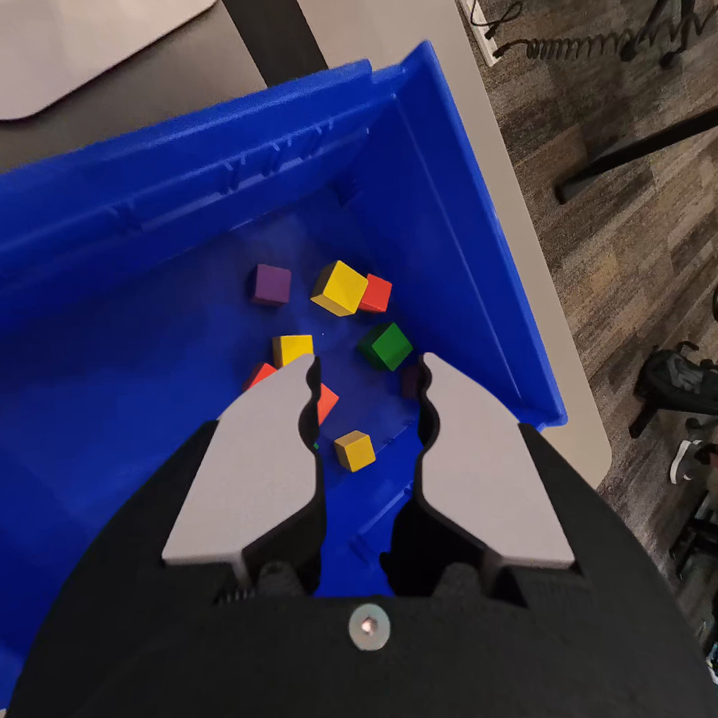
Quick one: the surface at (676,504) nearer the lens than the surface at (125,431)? No.
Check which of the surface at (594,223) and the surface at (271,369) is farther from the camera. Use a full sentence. As for the surface at (594,223) and the surface at (271,369), the farther away is the surface at (594,223).
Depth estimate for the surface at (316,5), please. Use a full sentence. The range from the camera to the surface at (316,5) is 9.7 inches.
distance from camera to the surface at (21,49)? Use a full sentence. In this image, the depth of the surface at (21,49) is roughly 7.0 inches.
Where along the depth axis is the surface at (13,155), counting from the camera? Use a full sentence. The estimated depth of the surface at (13,155) from the camera is 7.1 inches.
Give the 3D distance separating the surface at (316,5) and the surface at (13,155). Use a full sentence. The real-world distance between the surface at (316,5) and the surface at (13,155) is approximately 7.9 inches.
